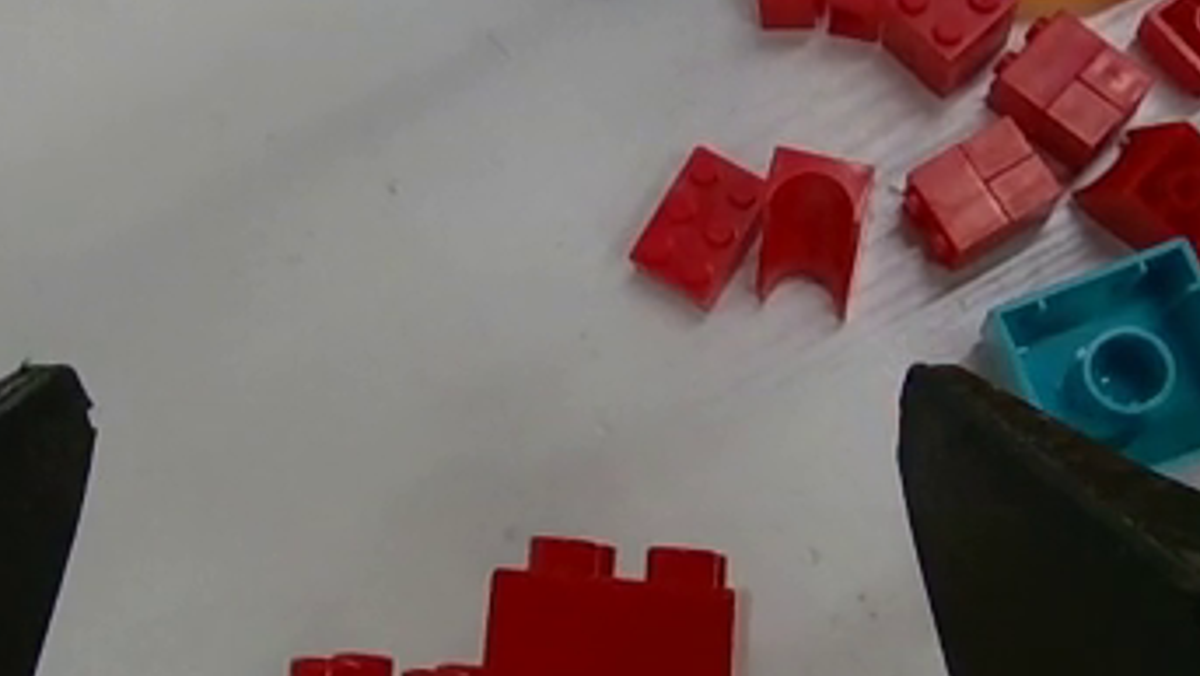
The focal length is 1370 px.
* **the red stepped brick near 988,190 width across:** 2 cm.
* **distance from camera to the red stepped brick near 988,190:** 22 cm.
